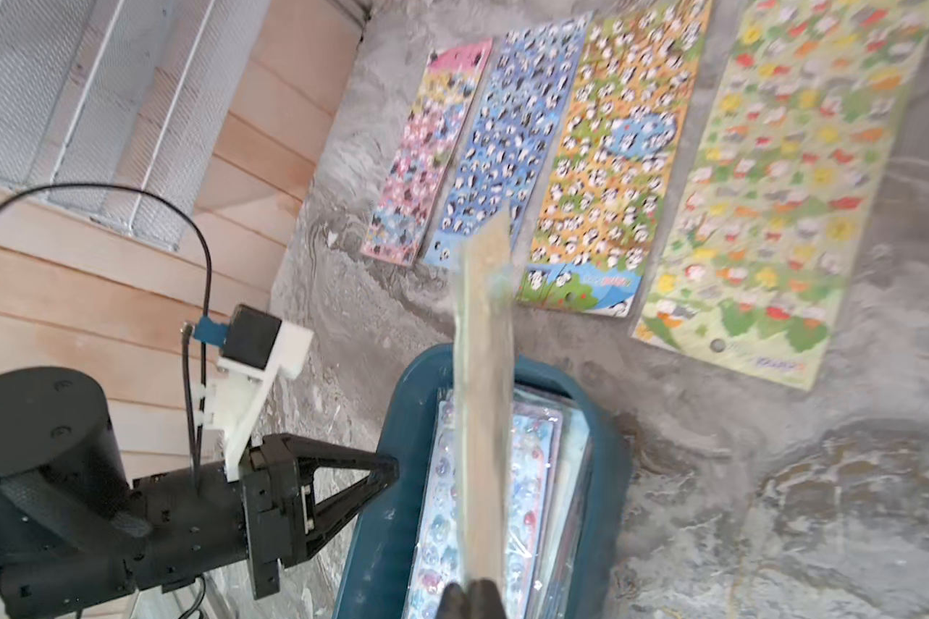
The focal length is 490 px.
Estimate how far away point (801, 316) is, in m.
0.255
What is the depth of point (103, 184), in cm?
49.2
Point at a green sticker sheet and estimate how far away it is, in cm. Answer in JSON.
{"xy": [750, 286], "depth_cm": 27.5}
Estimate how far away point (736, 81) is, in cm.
30.7
